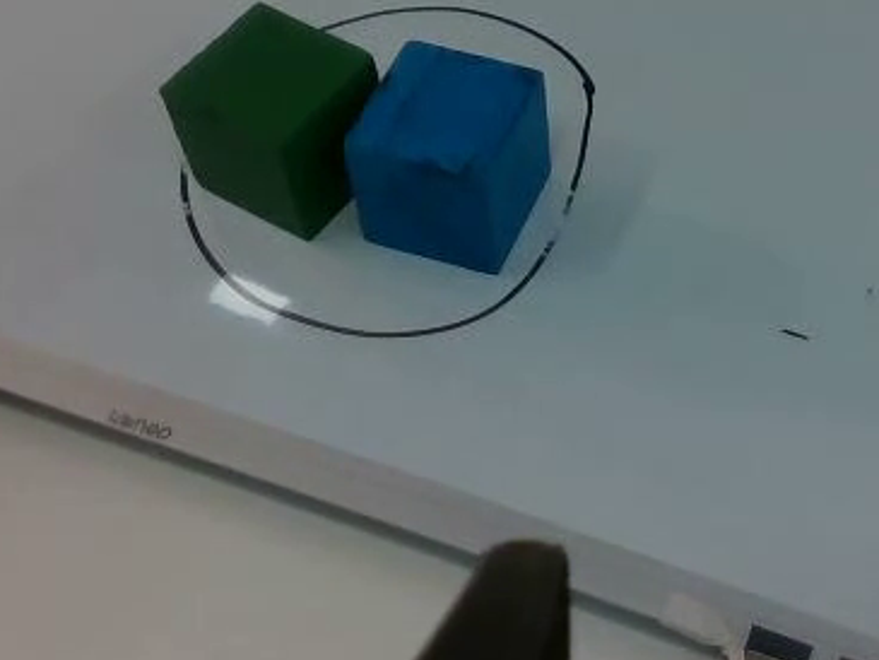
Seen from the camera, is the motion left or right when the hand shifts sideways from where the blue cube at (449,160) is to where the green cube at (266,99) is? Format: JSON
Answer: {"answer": "left"}
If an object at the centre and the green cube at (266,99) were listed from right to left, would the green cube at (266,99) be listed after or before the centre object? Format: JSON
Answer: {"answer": "after"}
